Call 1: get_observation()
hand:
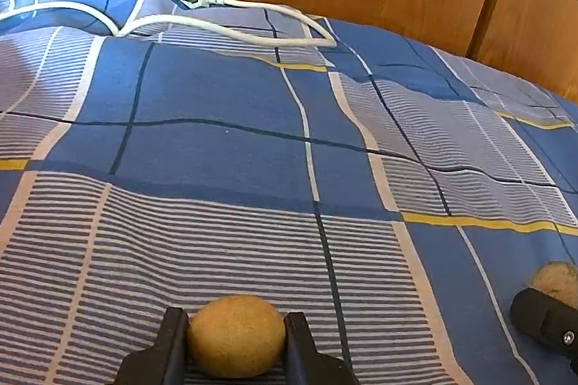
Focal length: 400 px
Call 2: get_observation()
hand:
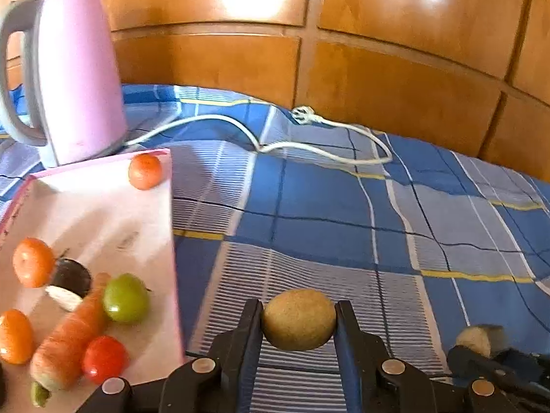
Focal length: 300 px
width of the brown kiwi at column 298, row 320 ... 0.03 m
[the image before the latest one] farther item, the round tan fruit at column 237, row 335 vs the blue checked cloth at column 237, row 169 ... The blue checked cloth
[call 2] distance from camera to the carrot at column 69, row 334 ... 0.13 m
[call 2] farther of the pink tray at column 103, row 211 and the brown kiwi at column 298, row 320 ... The pink tray
